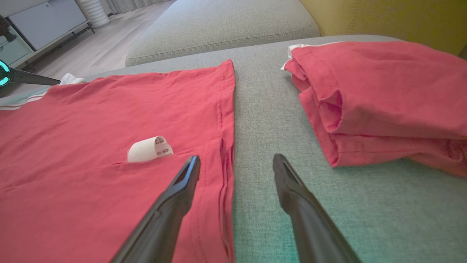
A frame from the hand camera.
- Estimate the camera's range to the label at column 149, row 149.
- About 14.1 cm
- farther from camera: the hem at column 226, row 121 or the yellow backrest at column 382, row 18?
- The yellow backrest
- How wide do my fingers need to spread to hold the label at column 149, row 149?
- About 1.7 cm
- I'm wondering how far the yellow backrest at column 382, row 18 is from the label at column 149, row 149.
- About 48.9 cm
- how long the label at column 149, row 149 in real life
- About 3.5 cm
